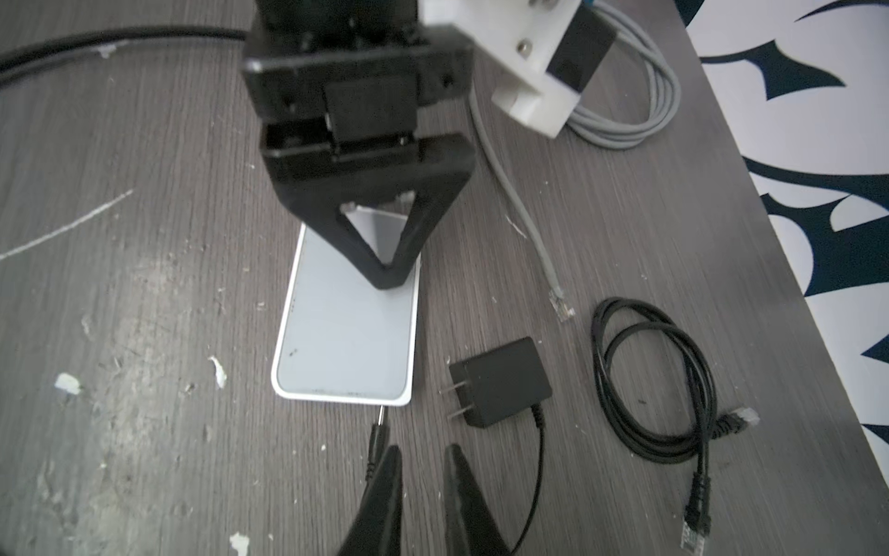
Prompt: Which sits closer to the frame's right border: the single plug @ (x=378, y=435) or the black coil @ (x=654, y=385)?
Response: the black coil

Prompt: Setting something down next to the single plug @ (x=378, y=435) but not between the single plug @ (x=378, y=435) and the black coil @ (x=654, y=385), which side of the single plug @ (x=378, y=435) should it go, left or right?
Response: left

